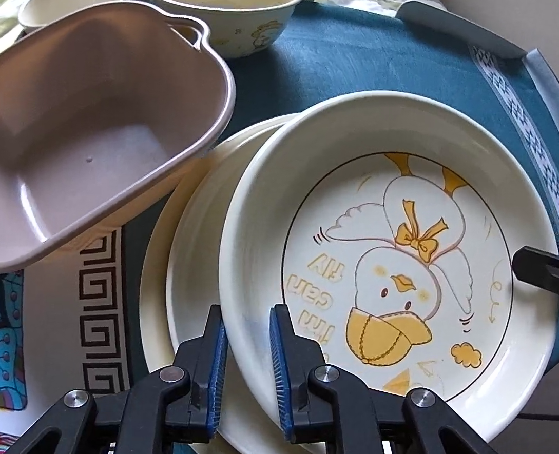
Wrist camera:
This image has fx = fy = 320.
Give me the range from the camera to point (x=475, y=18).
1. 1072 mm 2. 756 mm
2
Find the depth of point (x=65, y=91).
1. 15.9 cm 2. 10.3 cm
1
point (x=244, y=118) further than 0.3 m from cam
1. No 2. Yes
1
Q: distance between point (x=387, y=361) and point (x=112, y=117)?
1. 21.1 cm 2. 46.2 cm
1
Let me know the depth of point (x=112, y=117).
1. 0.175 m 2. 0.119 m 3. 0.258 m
1
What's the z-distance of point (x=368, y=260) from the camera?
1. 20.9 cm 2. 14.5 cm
2
